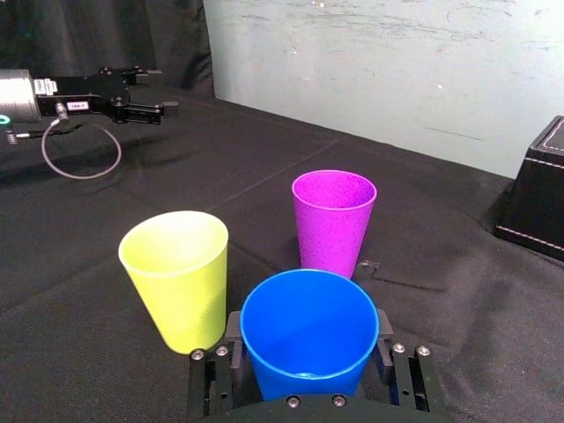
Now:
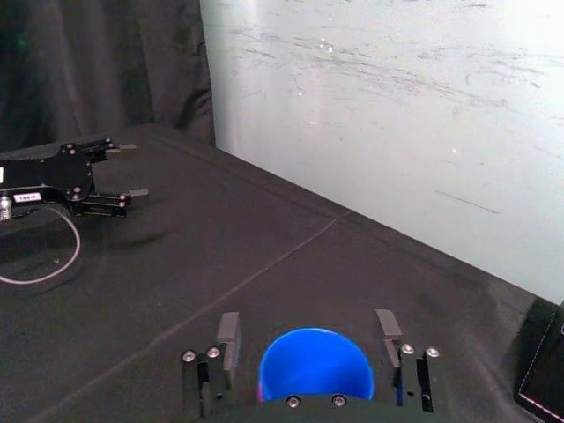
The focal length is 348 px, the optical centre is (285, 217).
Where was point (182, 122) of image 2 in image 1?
[186, 85]
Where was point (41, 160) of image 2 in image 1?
[85, 78]
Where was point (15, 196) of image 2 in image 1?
[68, 104]
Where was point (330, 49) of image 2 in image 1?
[321, 5]
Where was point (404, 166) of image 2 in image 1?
[395, 108]
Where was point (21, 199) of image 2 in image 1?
[72, 107]
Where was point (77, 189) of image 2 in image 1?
[119, 98]
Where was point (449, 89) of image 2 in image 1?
[433, 28]
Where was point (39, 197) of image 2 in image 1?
[86, 107]
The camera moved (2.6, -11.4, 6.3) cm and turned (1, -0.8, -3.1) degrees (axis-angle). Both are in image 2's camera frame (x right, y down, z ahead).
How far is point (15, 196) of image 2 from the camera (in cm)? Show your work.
Same point in image 1: (68, 104)
Lens distortion: small
Without the rotation = (68, 104) rotated by (-1, 0.8, 3.1) degrees = (82, 100)
Parallax in y = 100 - 196 = -96 px
Pixels from centre = 100 - 217 = -117 px
Depth = (focal length * move down - pixels from centre * move ahead) / parallax = (348 * (-11.4) - (-117) * 6.3) / (-96) = (-3967.2 - (-737.1)) / (-96) = -3230.1 / (-96) = 33.6 cm
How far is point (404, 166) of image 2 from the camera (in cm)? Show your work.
Same point in image 1: (395, 108)
Lens distortion: small
Without the rotation = (395, 108) rotated by (-1, 0.8, 3.1) degrees = (405, 120)
Parallax in y = 120 - 166 = -46 px
Pixels from centre = 120 - 217 = -97 px
Depth = (focal length * move down - pixels from centre * move ahead) / parallax = (348 * (-11.4) - (-97) * 6.3) / (-46) = (-3967.2 - (-611.1)) / (-46) = -3356.1 / (-46) = 73.0 cm
